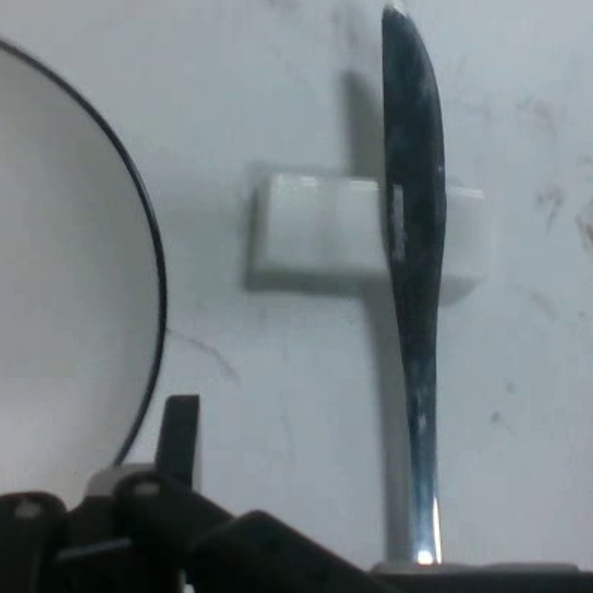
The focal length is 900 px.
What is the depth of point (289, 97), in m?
0.294
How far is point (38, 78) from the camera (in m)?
0.270
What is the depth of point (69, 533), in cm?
12.3
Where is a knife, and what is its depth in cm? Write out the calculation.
Pixel: (411, 94)
Endpoints: (392, 284), (440, 283)
Apparent size = sqrt((440 - 392)^2 + (284 - 283)^2) = 48 px
True size ≈ 1.4 cm
Depth = focal length * true size / apparent size = 900 * 1.4 / 48 = 26.2 cm
